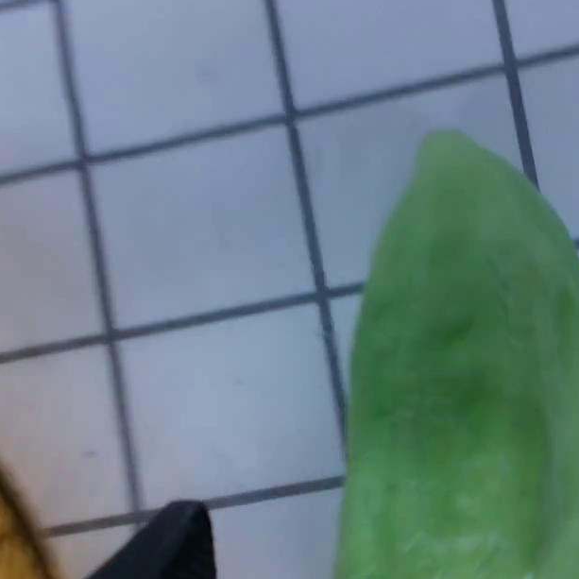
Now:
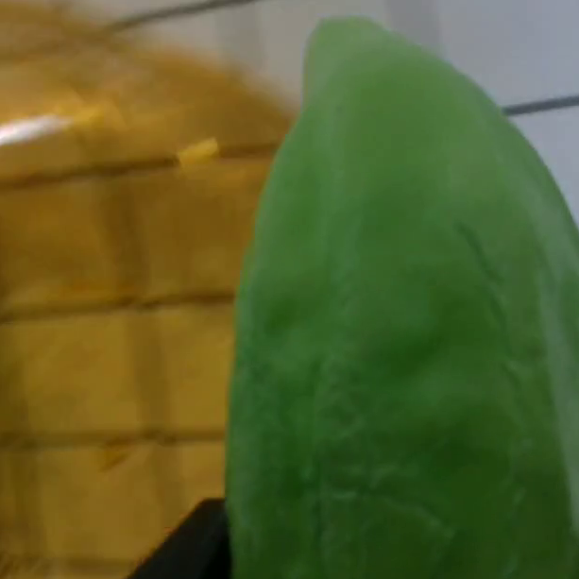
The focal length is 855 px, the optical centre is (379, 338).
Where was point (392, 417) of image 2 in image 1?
moved
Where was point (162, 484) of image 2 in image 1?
out of view
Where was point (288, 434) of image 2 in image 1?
moved
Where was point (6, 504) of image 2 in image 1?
out of view
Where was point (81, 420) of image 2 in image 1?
out of view
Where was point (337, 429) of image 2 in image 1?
moved
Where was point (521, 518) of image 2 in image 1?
moved
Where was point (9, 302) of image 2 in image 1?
out of view
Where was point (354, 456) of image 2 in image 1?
moved
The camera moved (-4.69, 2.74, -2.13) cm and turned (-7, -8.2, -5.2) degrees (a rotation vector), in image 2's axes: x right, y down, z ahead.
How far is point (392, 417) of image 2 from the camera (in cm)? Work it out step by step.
Same point in image 1: it moved, so can't triangulate
Depth ≈ 8.3 cm
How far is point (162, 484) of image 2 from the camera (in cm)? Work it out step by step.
Same point in image 1: out of view, so can't triangulate
Depth ≈ 24.7 cm
